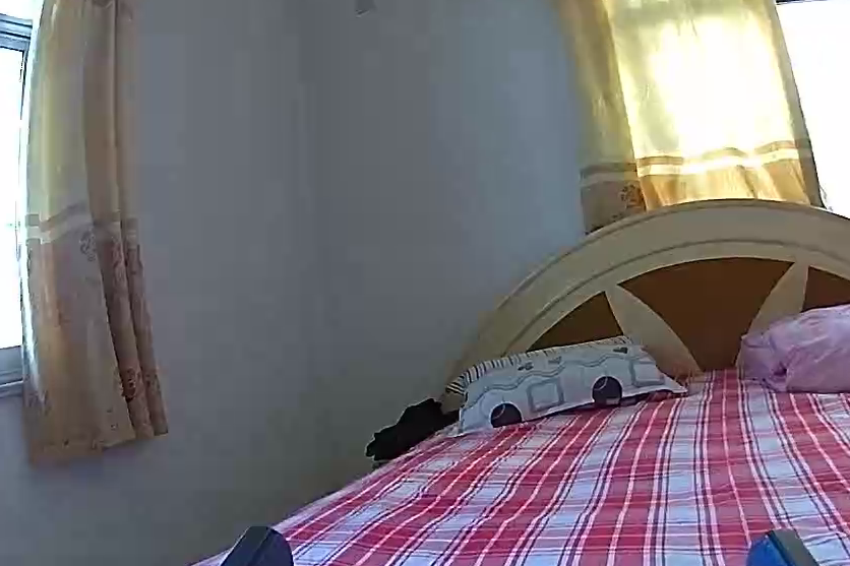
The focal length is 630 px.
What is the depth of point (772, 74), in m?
1.800
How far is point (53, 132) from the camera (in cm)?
119.3
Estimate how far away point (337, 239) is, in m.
2.294
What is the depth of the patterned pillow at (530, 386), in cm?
168.8
